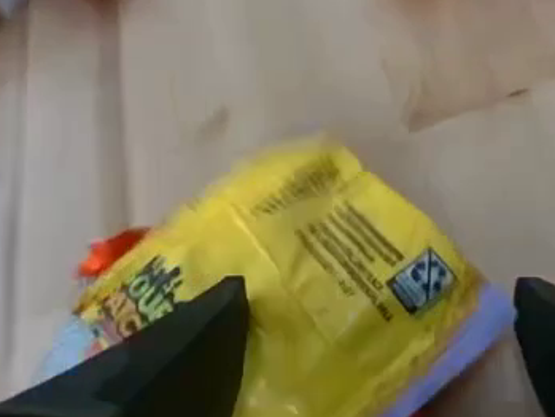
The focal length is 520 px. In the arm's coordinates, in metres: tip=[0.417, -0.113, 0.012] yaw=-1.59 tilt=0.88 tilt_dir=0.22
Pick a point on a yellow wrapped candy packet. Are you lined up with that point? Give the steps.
Yellow wrapped candy packet: pixel (309, 284)
Going straight down, the gripper lands at: (384, 298)
Offset right in the image ≈ -0.013 m
Offset up in the image ≈ 0.002 m
Image right, in the arm's axes = (cos(yaw), sin(yaw)) = (cos(-1.59), sin(-1.59)) = (-0.019, -1.000)
Image up, in the arm's axes = (-sin(yaw), cos(yaw)) = (1.000, -0.019)
Move = offset right × image right + offset up × image up = -0.013 × (-0.019, -1.000) + 0.002 × (1.000, -0.019) = (0.002, 0.013) m
New position = tip + move = (0.417, -0.113) + (0.002, 0.013) = (0.419, -0.100) m
Distance to move = √(0.002² + 0.013²) = 0.013 m
Lined up (within 0.02 m)? 0.013 < 0.02, so yes
